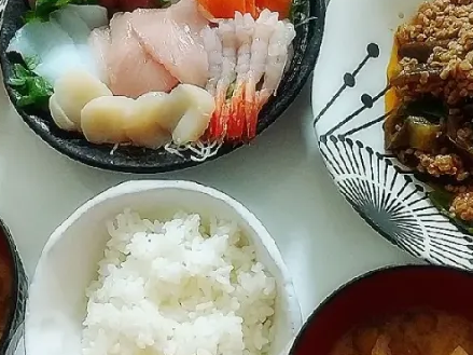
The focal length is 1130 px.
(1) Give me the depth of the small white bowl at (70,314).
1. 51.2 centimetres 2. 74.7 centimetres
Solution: 1
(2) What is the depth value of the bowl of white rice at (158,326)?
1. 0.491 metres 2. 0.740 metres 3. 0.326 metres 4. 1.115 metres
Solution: 1
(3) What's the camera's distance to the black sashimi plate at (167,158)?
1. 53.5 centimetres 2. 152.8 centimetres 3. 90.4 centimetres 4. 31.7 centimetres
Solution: 1
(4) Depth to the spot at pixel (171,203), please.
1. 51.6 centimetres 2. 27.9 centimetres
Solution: 1
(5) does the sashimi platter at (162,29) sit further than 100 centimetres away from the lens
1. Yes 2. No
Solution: 2
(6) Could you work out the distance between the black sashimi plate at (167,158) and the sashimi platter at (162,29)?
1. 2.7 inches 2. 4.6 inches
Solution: 1
